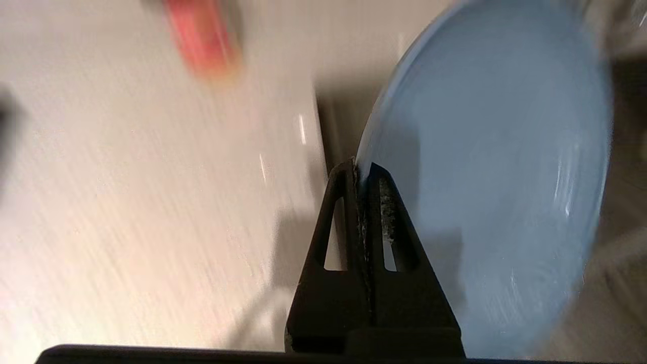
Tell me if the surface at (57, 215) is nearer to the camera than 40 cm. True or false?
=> True.
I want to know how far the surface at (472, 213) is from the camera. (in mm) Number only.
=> 169
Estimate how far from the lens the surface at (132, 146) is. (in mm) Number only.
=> 298
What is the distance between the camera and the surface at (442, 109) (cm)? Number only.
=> 14.7
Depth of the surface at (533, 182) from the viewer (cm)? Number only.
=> 17.6
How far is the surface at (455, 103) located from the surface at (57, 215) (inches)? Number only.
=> 12.4
